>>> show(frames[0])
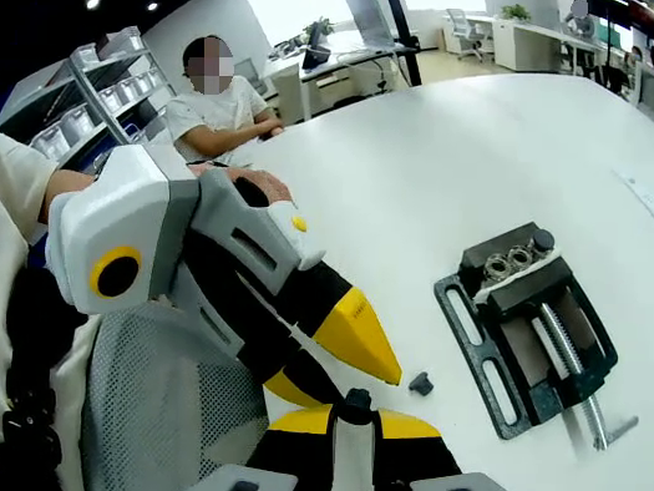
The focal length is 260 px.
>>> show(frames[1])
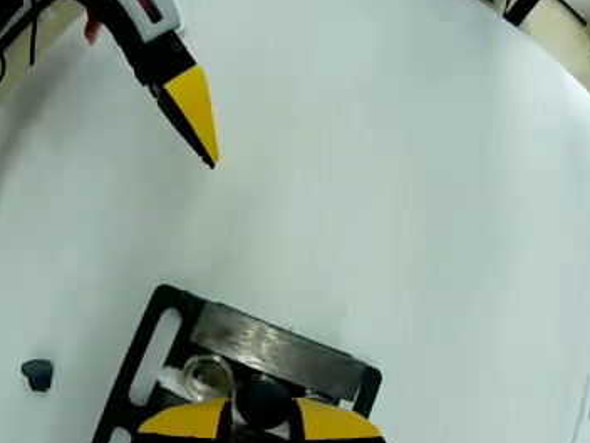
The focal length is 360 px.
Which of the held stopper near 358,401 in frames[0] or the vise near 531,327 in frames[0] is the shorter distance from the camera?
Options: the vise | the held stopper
the held stopper
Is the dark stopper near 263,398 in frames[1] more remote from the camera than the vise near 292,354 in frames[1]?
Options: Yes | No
No
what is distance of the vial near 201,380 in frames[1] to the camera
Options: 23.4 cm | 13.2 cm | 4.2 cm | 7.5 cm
13.2 cm
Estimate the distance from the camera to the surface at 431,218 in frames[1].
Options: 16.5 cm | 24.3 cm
24.3 cm
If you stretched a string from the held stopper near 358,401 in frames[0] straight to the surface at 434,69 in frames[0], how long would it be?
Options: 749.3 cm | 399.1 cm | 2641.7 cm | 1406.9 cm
399.1 cm
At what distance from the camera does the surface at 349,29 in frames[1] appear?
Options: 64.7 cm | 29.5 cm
29.5 cm
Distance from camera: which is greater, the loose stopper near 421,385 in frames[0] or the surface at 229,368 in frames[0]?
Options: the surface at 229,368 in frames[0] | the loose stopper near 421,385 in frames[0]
the surface at 229,368 in frames[0]
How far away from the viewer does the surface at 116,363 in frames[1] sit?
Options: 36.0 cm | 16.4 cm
16.4 cm
